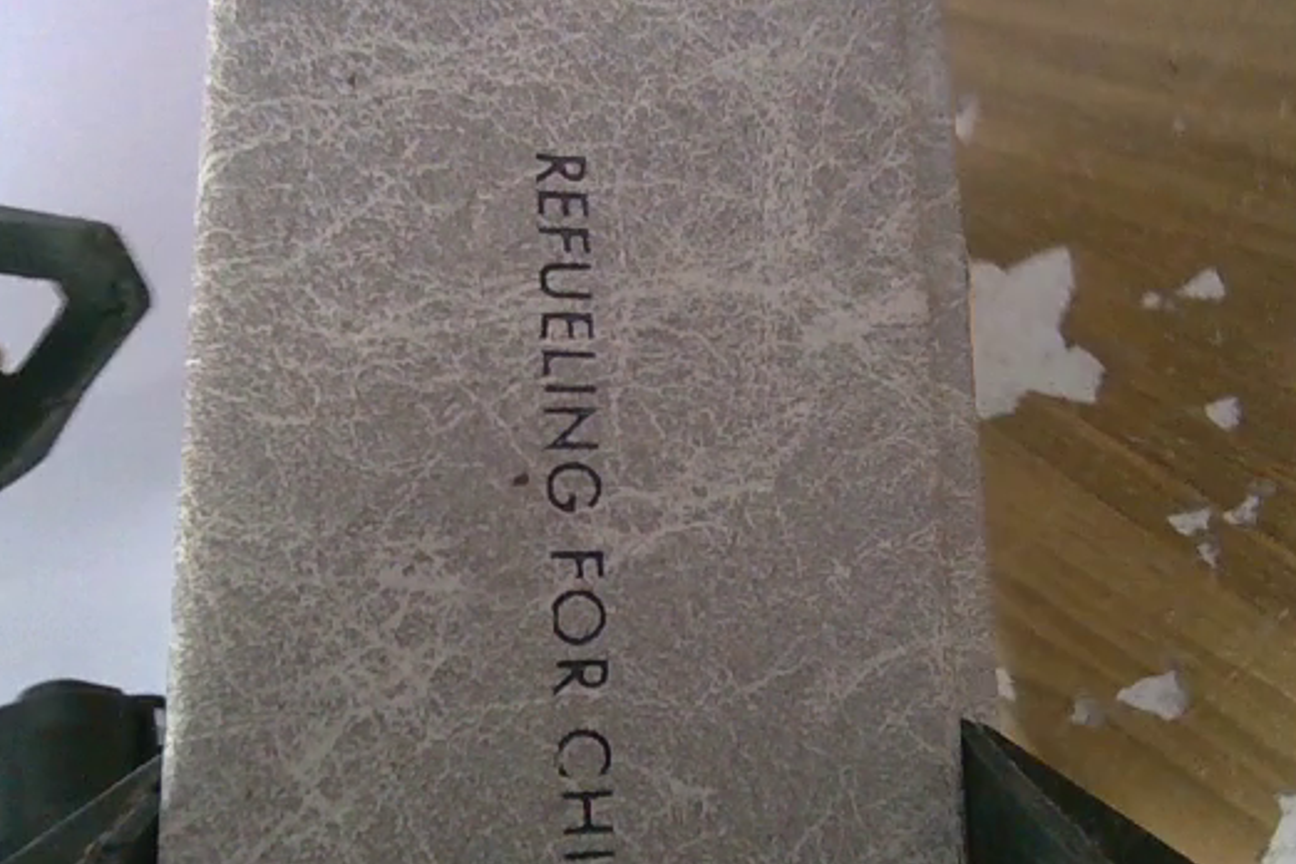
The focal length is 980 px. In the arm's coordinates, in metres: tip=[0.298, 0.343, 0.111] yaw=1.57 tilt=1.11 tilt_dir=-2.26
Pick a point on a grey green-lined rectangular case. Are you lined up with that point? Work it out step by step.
Grey green-lined rectangular case: pixel (587, 651)
Going straight down, the gripper lands at: (587, 784)
Gap right in the picture ~ 0.019 m
Gap up in the picture ~ 0.014 m
Picture right, in the arm's axes = (cos(yaw), sin(yaw)) = (cos(1.57), sin(1.57)) = (0.001, 1.000)
Picture up, in the arm's axes = (-sin(yaw), cos(yaw)) = (-1.000, 0.001)
Move = gap right * picture right + gap up * picture up = 0.019 * (0.001, 1.000) + 0.014 * (-1.000, 0.001) = (-0.014, 0.019) m
Goal = tip + move = (0.298, 0.343) + (-0.014, 0.019) = (0.284, 0.362) m
Distance to move = sqrt((-0.014)**2 + 0.019**2) = 0.024 m
Lined up (within 0.02 m)? 0.024 >= 0.02, so no
